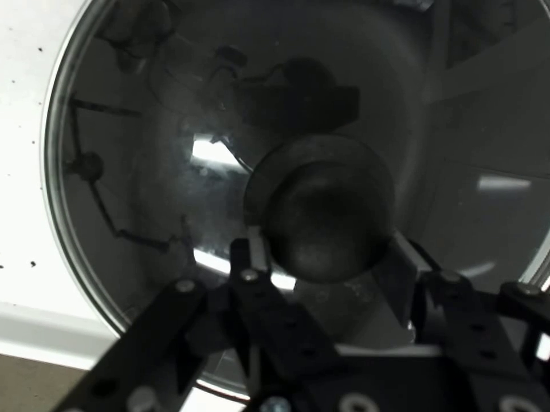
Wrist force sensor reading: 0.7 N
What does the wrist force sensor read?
The wrist force sensor reads 0.7 N.
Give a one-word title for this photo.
Lid
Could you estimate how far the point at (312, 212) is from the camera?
156 millimetres
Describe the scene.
A black gripper is positioned at a round black knob on a large, dark, glassy lid with a shiny rim. The lid reflects bright lights and the dark shapes of equipment above it. A white surface with a few dark specks shows at the left, with a strip of brown at the lower left corner.
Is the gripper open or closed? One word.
Open
